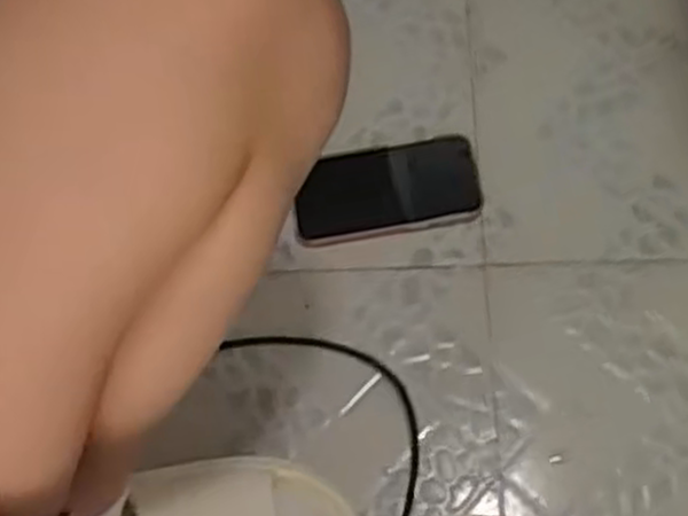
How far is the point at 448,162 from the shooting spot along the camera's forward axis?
2.212 ft

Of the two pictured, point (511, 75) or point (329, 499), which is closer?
point (329, 499)

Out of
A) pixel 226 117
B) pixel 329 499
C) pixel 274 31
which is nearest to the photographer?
pixel 274 31

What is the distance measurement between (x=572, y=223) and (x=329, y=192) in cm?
19.0

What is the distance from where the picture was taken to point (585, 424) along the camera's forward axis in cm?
62.1

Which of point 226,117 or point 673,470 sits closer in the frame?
point 226,117

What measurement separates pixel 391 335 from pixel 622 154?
0.760 feet

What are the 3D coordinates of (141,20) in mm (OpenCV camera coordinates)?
(-71, -83, 303)

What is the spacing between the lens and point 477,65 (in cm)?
70.0

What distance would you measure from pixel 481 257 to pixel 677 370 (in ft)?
0.535

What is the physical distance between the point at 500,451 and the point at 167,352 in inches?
12.56

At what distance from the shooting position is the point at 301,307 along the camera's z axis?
660 millimetres

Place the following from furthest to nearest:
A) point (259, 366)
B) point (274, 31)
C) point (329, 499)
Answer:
point (259, 366) → point (329, 499) → point (274, 31)

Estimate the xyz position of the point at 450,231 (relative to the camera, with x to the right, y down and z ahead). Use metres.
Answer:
(0.083, -0.021, 0.670)

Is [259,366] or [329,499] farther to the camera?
[259,366]

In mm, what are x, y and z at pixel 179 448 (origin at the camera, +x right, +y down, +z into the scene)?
(-114, 132, 628)

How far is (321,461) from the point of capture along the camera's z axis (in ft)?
2.050

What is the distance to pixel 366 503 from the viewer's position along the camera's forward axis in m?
0.615

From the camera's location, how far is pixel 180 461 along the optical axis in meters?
0.624

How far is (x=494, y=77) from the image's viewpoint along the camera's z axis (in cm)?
69.7

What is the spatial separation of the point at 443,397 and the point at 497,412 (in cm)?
4.0

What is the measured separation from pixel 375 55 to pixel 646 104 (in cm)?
22.7

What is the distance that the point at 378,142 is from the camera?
0.701 meters
